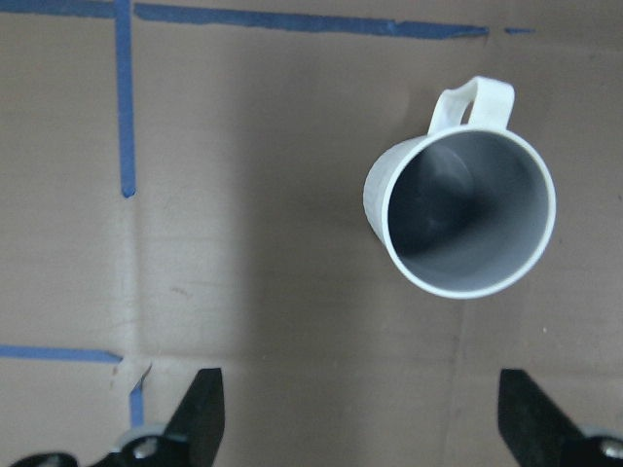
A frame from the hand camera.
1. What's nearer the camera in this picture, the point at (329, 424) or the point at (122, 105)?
The point at (122, 105)
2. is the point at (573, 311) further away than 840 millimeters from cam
Nope
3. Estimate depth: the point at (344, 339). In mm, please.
340 millimeters
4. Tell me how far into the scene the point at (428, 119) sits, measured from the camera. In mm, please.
308 millimeters
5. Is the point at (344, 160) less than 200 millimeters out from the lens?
Nope
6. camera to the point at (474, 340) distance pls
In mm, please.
342 millimeters
